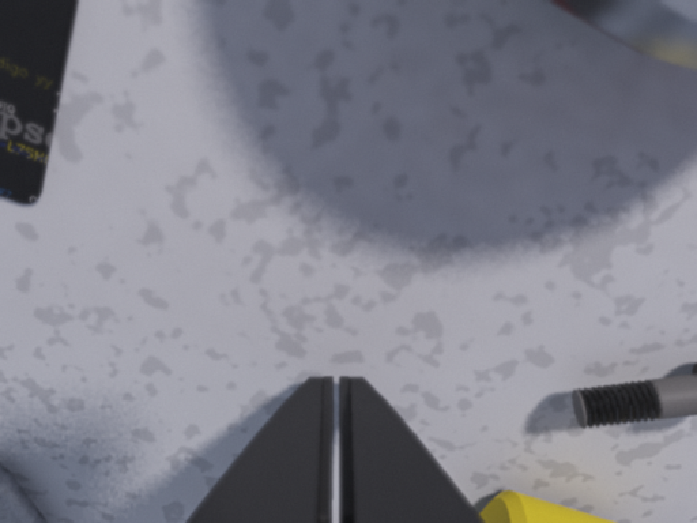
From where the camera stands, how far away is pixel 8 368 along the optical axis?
0.122m

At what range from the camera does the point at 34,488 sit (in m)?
0.143

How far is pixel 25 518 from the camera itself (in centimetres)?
13.9

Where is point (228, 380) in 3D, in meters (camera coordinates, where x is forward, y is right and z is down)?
(0.123, -0.025, 0.025)

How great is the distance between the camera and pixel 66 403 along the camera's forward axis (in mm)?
127

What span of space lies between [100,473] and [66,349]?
3.8cm

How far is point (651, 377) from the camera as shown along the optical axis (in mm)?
121

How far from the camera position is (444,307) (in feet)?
0.369

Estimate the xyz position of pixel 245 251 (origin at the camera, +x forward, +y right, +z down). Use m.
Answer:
(0.107, -0.019, -0.002)

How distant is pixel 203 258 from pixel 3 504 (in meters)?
0.081

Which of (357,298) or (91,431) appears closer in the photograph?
(357,298)

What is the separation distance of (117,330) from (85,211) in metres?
0.026

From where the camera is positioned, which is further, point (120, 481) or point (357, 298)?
point (120, 481)

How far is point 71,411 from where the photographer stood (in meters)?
0.129

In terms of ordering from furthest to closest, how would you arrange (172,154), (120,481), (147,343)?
1. (120,481)
2. (147,343)
3. (172,154)

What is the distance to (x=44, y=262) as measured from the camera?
4.27 inches

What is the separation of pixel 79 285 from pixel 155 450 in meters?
0.046
